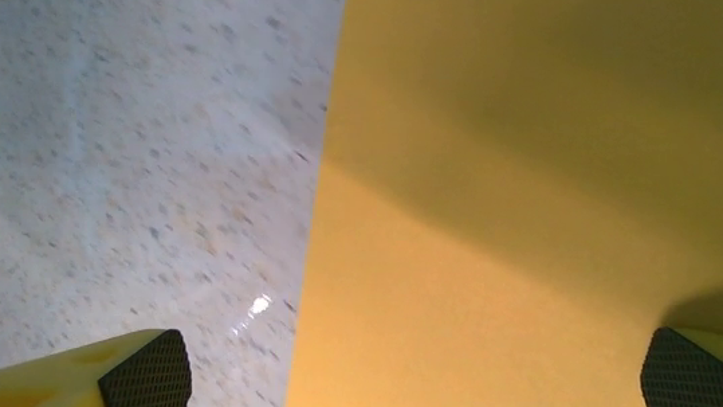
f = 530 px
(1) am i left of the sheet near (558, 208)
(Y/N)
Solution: Y
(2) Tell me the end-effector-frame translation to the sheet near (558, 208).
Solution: 0.026 m right, 0.021 m up and 0.016 m forward
